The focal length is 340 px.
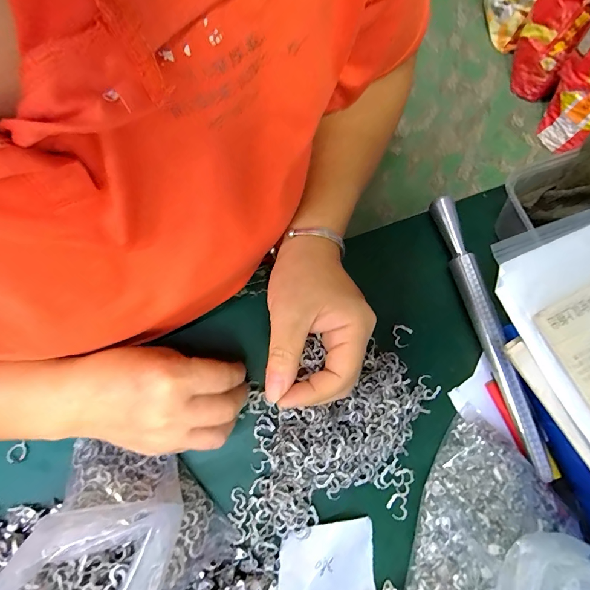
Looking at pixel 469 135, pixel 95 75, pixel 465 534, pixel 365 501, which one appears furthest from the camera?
pixel 469 135

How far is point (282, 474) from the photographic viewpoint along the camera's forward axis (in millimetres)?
256

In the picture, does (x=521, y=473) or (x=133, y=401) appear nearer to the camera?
(x=133, y=401)

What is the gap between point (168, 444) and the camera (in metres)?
0.223

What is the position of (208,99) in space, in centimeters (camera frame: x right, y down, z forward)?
(-3.5, -8.0, 13.8)

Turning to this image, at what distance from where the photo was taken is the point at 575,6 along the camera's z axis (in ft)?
3.680

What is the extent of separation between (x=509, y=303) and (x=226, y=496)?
0.247 meters

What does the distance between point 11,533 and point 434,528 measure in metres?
0.312

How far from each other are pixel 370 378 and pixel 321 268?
114 millimetres

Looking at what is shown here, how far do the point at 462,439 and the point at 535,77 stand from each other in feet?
4.905

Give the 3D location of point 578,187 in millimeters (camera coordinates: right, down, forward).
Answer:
(223, -84, 266)

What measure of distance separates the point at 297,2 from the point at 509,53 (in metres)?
1.666

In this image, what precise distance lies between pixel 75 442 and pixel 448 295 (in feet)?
1.116

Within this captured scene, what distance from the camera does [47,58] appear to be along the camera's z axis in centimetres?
10.7

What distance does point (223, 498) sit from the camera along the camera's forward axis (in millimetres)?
265

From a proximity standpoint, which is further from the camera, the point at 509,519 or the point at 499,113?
the point at 499,113

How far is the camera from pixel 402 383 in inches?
10.67

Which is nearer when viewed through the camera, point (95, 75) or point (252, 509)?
point (95, 75)

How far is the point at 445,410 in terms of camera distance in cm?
28.4

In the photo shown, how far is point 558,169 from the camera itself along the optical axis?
28.2 centimetres

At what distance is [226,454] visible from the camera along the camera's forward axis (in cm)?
27.3

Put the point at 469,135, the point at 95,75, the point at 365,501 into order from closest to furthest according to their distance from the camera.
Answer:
the point at 95,75 → the point at 365,501 → the point at 469,135

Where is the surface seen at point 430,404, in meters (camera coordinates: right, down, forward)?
(0.112, 0.091, 0.282)
